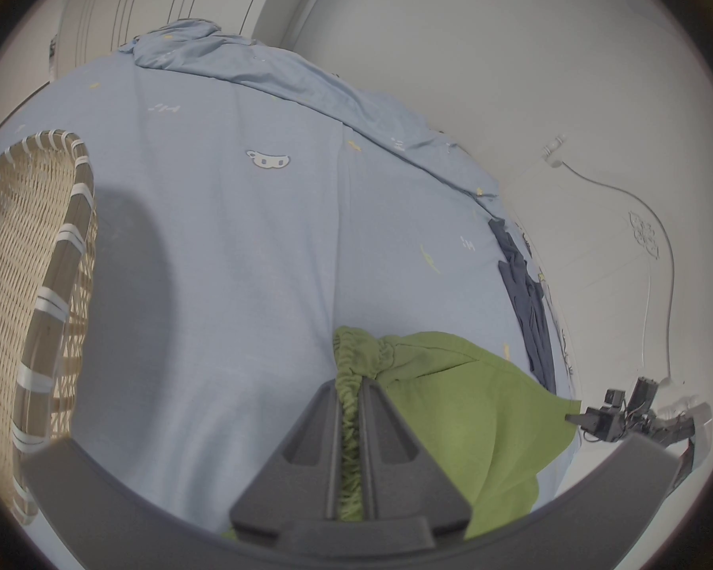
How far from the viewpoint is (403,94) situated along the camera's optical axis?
100.0cm

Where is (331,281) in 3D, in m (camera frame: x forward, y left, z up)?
(0.191, 0.023, 0.004)

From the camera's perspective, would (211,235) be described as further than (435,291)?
No

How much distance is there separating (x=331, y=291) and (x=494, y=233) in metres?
0.648

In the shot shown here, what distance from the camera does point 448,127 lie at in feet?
3.842

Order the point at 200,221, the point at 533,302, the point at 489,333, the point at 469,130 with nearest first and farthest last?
the point at 200,221, the point at 489,333, the point at 533,302, the point at 469,130

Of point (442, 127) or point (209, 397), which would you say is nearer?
point (209, 397)

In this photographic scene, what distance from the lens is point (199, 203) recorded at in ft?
0.491

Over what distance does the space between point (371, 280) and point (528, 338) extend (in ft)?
1.459

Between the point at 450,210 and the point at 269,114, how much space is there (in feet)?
1.395

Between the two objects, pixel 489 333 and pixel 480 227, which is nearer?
pixel 489 333

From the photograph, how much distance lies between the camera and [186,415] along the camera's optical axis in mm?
90

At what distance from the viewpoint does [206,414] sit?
9.8 cm

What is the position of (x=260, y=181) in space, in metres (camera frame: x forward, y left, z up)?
(0.197, 0.105, 0.114)

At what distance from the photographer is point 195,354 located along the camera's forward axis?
10.9 centimetres

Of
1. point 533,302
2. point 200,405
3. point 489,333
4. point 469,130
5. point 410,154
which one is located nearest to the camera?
point 200,405

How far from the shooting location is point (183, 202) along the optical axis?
0.141 meters

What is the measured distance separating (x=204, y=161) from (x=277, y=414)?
25.4 cm

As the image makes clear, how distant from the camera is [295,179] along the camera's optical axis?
0.225 m

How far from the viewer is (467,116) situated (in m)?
1.071

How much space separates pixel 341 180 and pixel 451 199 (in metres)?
0.363

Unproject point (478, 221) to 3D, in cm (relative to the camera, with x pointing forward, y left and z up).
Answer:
(54.3, -36.3, 18.6)

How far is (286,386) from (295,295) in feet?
0.234
